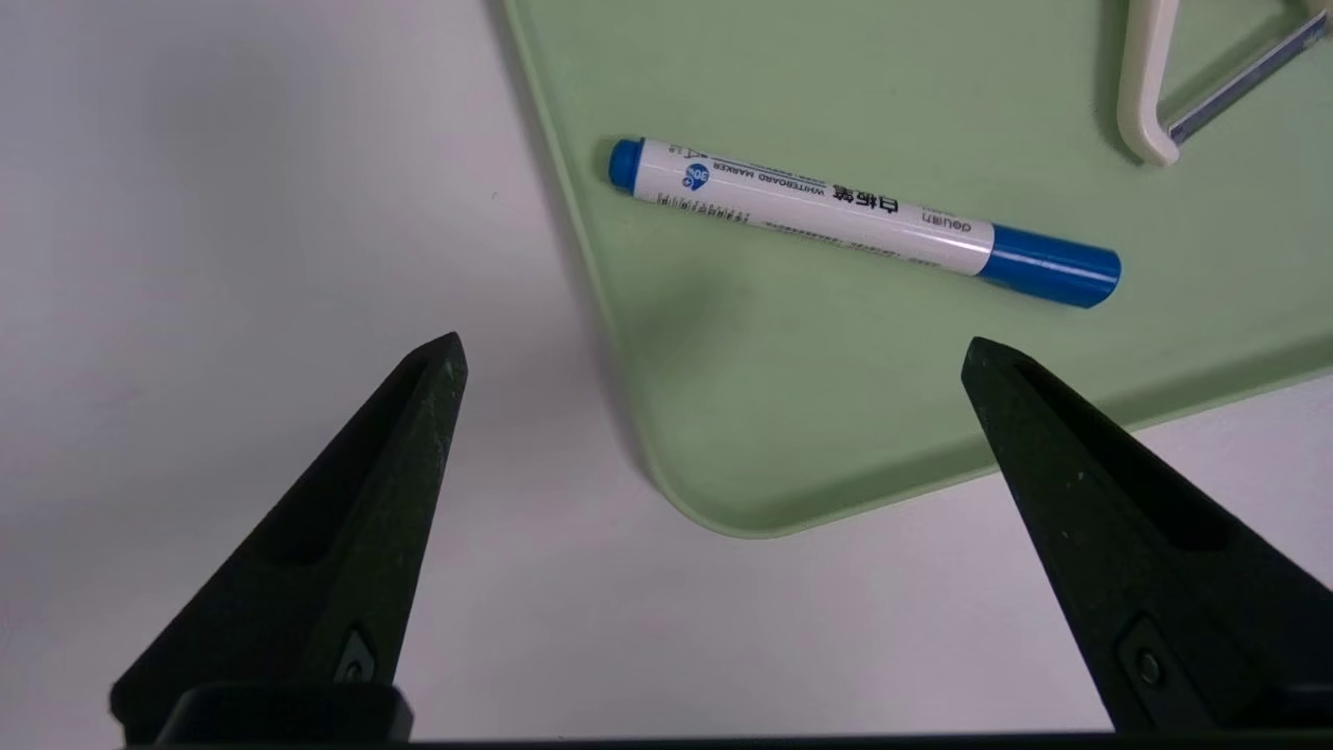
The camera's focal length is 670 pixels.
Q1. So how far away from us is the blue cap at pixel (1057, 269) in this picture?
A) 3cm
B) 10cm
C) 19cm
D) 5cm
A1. C) 19cm

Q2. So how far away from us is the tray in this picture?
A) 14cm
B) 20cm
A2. B) 20cm

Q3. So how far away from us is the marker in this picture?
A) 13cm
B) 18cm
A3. B) 18cm

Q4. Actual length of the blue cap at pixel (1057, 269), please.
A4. 4cm.

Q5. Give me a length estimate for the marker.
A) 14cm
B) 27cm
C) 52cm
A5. A) 14cm

